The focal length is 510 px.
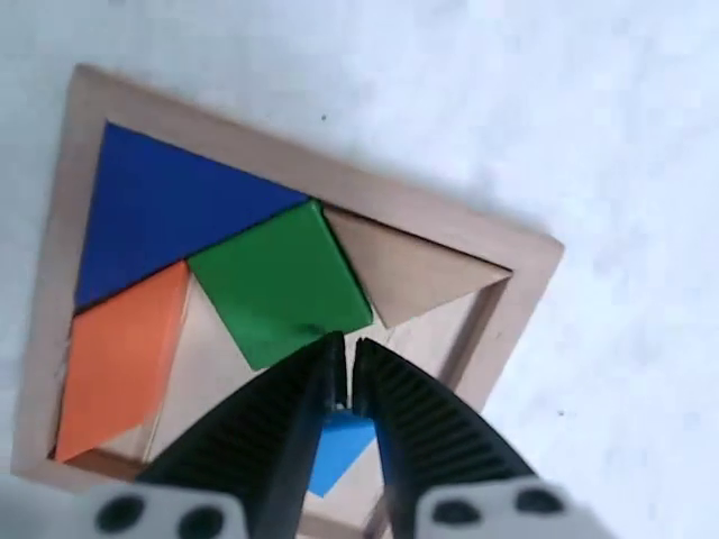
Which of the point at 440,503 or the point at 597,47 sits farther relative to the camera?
the point at 597,47

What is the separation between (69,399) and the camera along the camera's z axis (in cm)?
14.0

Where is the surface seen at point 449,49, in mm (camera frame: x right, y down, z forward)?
(22, -47, 114)

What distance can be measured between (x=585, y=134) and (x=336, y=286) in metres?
0.07

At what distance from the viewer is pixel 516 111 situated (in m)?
0.12

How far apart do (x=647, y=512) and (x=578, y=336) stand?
2.90 inches

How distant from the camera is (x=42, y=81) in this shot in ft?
0.38

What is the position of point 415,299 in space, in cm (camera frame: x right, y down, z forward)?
(1.6, 0.9, 12.8)

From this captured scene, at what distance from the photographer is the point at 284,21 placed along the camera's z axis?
4.36 inches

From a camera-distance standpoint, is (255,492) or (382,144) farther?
(382,144)

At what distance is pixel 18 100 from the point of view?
11.7 cm

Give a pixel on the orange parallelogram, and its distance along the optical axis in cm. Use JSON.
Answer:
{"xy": [117, 361], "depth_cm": 13.5}

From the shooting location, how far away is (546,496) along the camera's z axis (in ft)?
0.24

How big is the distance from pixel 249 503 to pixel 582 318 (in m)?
0.10

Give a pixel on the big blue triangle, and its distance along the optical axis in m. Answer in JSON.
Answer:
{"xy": [157, 213], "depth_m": 0.122}

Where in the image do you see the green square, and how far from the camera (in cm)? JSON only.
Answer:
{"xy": [281, 285], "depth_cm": 12.6}

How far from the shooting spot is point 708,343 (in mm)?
143

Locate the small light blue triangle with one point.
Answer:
(337, 444)

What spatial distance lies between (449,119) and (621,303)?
0.07m

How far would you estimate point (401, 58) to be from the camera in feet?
0.38

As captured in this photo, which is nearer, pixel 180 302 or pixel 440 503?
pixel 440 503
